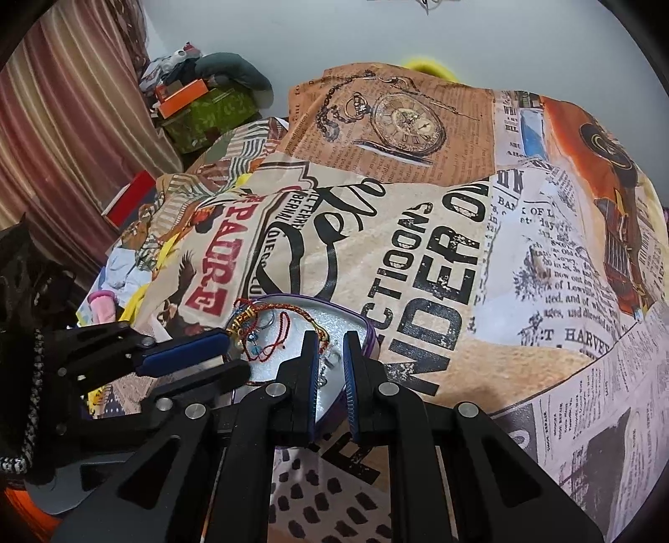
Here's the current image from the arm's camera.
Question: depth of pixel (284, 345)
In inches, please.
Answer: Somewhere near 6.3 in.

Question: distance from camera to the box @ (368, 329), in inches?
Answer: I'd say 5.6 in.

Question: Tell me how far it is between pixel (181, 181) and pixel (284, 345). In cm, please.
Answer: About 83.8 cm, straight-line.

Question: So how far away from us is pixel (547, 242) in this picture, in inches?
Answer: Maybe 6.1 in.

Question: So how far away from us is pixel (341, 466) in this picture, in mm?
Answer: It's roughly 112 mm from the lens.

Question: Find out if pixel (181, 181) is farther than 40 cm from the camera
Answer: yes

